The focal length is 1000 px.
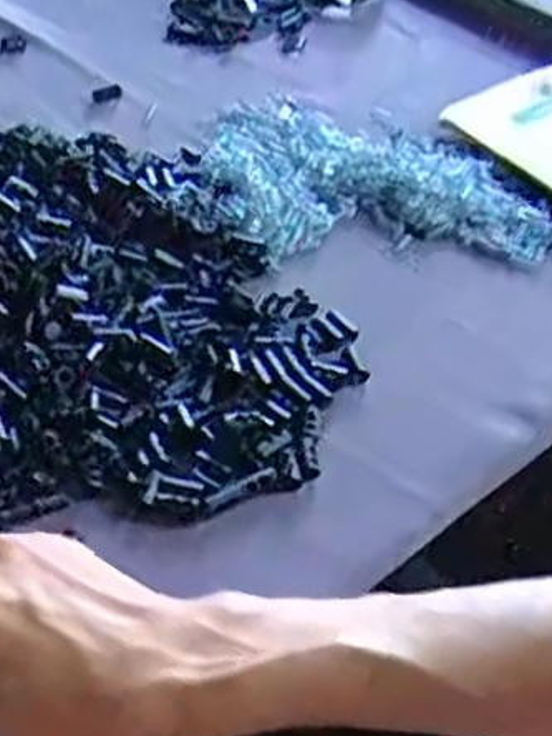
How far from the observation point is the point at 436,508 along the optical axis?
447mm

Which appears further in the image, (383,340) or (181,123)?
(181,123)

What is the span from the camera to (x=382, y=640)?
30.9 centimetres

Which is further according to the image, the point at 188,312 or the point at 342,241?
the point at 342,241

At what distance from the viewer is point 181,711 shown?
0.300m

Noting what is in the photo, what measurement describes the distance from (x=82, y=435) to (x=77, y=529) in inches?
1.83

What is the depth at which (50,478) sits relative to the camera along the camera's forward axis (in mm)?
423

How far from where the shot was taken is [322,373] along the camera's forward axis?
491 millimetres

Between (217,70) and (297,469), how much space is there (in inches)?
14.51

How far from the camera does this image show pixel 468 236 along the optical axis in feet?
1.915

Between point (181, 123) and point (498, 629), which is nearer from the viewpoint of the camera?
point (498, 629)

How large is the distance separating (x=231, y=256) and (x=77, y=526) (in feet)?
0.620

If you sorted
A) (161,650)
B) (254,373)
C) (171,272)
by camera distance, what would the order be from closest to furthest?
(161,650) < (254,373) < (171,272)

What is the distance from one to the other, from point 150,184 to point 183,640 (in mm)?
343

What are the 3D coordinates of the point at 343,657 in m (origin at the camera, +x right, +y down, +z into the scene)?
(0.021, 0.089, 0.304)

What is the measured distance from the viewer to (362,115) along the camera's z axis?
2.161 ft

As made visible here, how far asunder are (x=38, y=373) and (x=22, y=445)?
41mm

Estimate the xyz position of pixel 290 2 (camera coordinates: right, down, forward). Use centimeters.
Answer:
(0.8, -26.8, 77.6)

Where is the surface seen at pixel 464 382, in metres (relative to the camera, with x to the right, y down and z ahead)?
(0.090, 0.008, 0.499)

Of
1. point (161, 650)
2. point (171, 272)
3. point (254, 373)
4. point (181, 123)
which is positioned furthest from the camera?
point (181, 123)

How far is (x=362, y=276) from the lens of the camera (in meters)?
0.547

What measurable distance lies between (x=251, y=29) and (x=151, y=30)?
0.236ft

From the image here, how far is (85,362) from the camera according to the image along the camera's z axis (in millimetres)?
467
